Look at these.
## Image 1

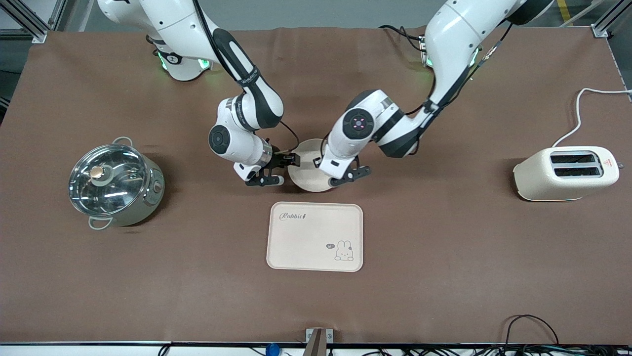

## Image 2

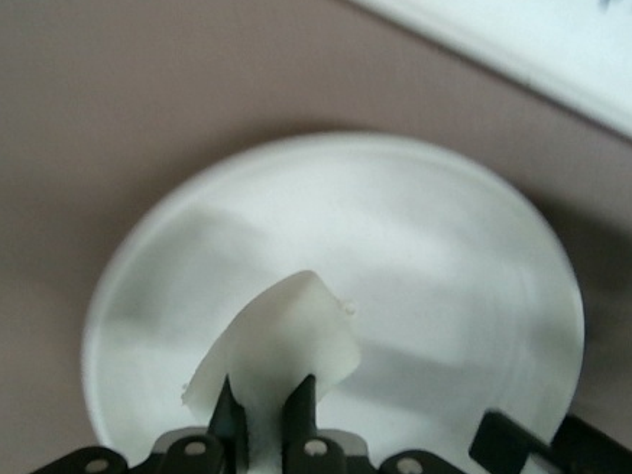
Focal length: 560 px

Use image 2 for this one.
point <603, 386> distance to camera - 11 inches
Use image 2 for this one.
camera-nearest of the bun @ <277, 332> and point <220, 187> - the bun @ <277, 332>
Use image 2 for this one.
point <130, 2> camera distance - 7 inches
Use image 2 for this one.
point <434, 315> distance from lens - 10 inches
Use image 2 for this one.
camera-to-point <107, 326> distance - 9 inches
